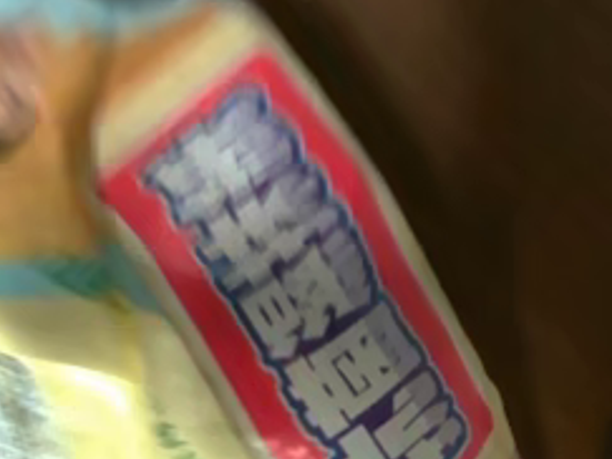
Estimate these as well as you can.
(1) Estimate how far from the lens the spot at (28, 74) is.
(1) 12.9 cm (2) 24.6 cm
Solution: 1
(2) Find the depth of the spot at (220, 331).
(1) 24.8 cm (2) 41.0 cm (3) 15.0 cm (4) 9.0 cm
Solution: 3
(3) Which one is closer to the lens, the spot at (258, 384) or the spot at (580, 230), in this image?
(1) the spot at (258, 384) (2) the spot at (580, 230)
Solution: 1
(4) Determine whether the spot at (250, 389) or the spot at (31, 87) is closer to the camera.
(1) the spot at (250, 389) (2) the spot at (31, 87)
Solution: 2
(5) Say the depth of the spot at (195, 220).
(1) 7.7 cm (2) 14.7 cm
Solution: 2
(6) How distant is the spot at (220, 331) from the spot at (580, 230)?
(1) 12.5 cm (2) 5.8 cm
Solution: 1
